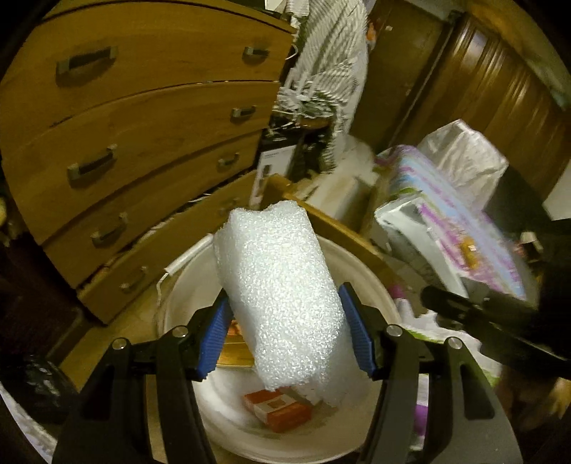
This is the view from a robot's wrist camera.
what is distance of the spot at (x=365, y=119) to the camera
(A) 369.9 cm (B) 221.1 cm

(B) 221.1 cm

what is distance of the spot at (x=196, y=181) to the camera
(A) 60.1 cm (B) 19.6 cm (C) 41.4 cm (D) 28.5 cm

(A) 60.1 cm

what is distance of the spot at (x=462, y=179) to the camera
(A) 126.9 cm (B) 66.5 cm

(A) 126.9 cm

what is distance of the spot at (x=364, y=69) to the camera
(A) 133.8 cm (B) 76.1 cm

(A) 133.8 cm

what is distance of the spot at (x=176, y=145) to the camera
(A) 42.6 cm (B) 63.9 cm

(A) 42.6 cm

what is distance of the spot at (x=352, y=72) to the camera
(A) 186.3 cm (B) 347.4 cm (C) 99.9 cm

(C) 99.9 cm

